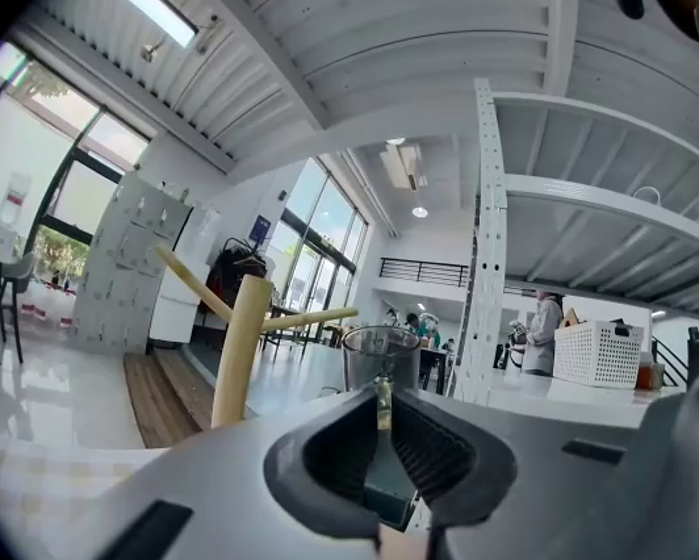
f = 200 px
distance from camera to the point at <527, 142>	0.491 metres.
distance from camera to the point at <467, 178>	4.522 metres.
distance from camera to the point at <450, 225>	6.367 metres.
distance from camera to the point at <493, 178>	0.328 metres.
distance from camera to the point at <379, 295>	7.398 metres.
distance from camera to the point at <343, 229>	6.036 metres.
